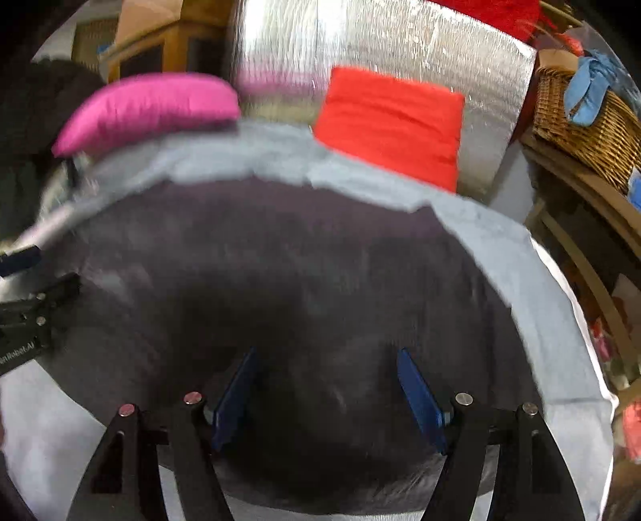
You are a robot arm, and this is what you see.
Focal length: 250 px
how far apart point (390, 231) and point (456, 143)
I need it in cm. Roughly is fine. Leave out the unit.
55

How far is it from point (356, 322) over to point (213, 296)? I need it in cm. Roughly is fine. Leave out the unit.
10

Work out how far point (213, 296) is from the camera's viewpoint. I need it in cm. Roughly is fine. Leave out the unit.
16

Could you estimate how far point (390, 231) is from the camera? I need it in cm. Roughly is fine. Leave out the unit.
24

What is the depth value of point (375, 142)? I need it in cm. Roughly is fine. Leave out the unit.
53

Order point (456, 143) and point (356, 322) by distance to the camera: which is closest?
point (356, 322)

the depth at point (248, 302)? I need it in cm. Roughly is fine. Leave out the unit.
16

